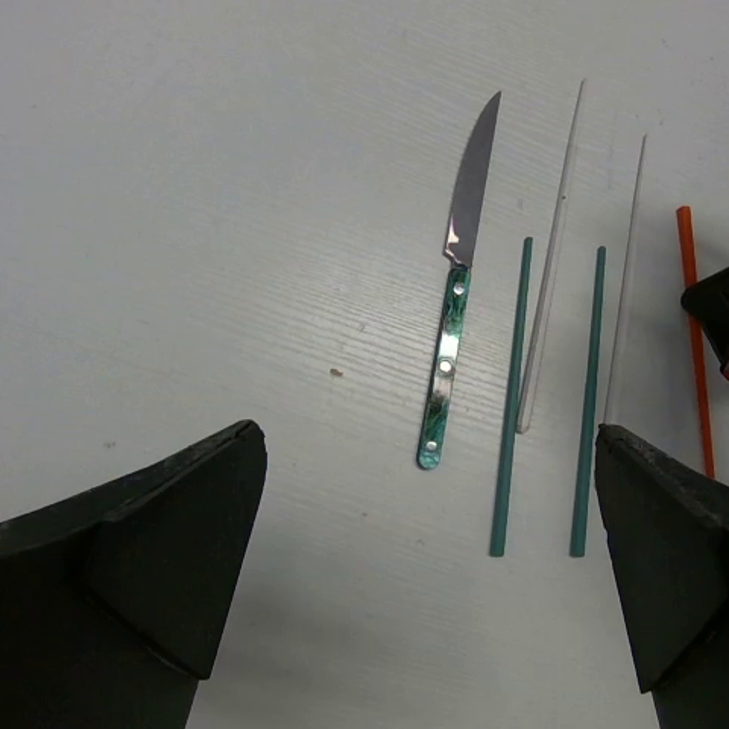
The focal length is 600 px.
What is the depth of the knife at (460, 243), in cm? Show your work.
Physical size ≈ 22.0 cm
Edge pixels: (423, 468), (482, 111)
Apparent size = √((482 − 423)² + (468 − 111)²) = 362 px
Depth = focal length × physical size ÷ apparent size = 600 × 22.0 ÷ 362 = 36.5 cm
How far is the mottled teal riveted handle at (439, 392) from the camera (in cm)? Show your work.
Physical size ≈ 11.7 cm
Edge pixels: (427, 469), (460, 268)
Apparent size = √((460 − 427)² + (469 − 268)²) = 204 px
Depth = focal length × physical size ÷ apparent size = 600 × 11.7 ÷ 204 = 34.4 cm
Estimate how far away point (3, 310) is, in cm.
30.0
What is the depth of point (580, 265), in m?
0.369
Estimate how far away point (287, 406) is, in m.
0.323
